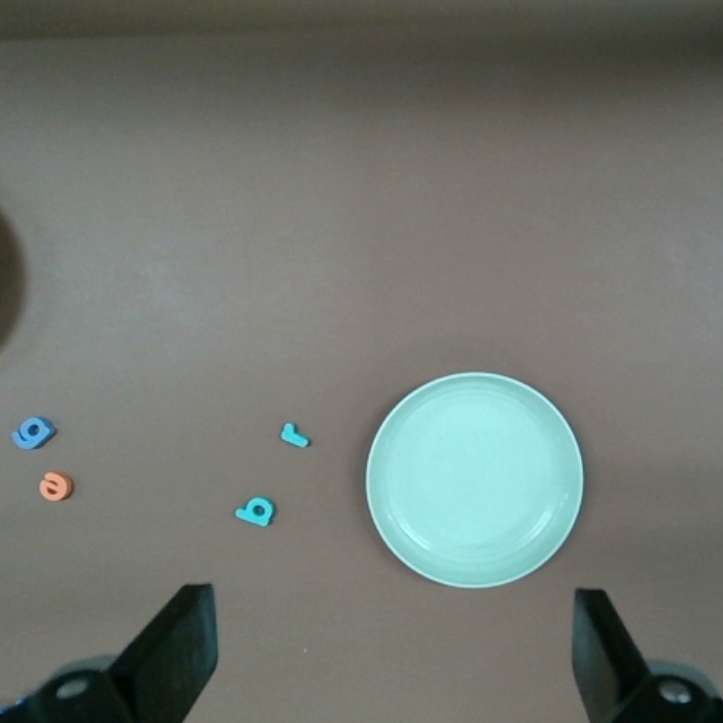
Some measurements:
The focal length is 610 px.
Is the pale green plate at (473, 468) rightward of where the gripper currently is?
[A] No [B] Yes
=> [B]
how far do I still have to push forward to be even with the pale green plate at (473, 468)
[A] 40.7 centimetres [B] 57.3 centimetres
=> [A]
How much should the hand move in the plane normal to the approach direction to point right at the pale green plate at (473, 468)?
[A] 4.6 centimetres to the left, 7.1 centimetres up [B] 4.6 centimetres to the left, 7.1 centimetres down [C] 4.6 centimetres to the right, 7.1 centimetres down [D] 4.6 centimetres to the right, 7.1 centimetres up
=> [C]
